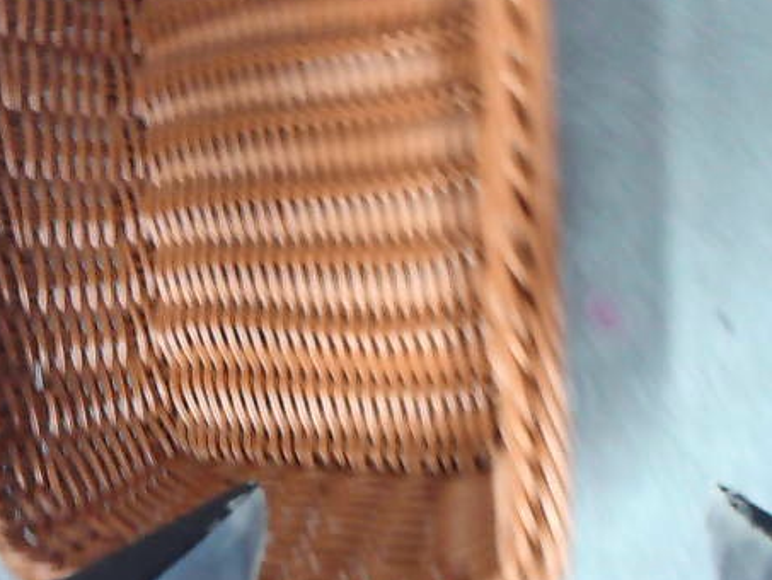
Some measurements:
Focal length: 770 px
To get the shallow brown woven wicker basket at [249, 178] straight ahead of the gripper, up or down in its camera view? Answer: up
